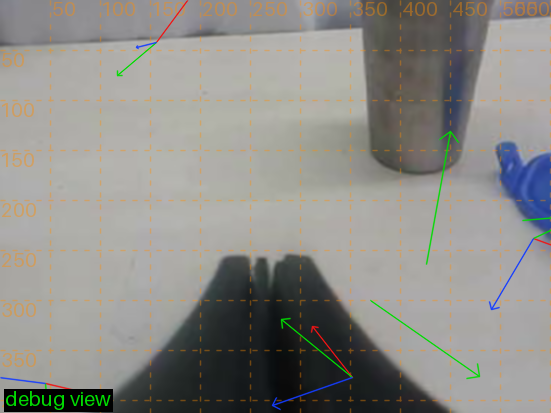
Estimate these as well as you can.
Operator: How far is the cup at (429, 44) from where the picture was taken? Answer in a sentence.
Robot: In this image, the depth of the cup at (429, 44) is roughly 41.2 centimeters.
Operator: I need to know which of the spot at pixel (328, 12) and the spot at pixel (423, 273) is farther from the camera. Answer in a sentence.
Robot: Comparing the spot at pixel (328, 12) with the spot at pixel (423, 273), the object at greater depth is the spot at pixel (328, 12).
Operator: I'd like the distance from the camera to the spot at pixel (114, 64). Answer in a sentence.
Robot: The z-distance from the camera to the spot at pixel (114, 64) is 63.2 centimeters.
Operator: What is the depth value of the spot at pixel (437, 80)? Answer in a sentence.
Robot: The camera sees the spot at pixel (437, 80) at a depth of 42.9 centimeters.
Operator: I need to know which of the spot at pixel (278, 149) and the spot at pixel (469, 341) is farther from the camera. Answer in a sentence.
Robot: Of the spot at pixel (278, 149) and the spot at pixel (469, 341), the camera is farther from the spot at pixel (278, 149).
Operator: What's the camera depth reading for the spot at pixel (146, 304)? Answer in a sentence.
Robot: The spot at pixel (146, 304) sits 39.0 centimeters from the camera.
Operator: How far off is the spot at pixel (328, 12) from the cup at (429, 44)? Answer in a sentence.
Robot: From the cup at (429, 44) to the spot at pixel (328, 12) it is 27.1 centimeters.
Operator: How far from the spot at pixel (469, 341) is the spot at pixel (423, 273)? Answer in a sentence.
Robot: As the crow flies, the spot at pixel (423, 273) to the spot at pixel (469, 341) is 5.0 centimeters.
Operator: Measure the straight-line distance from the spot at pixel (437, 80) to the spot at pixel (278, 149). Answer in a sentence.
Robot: The Euclidean distance from the spot at pixel (437, 80) to the spot at pixel (278, 149) measures 12.6 centimeters.
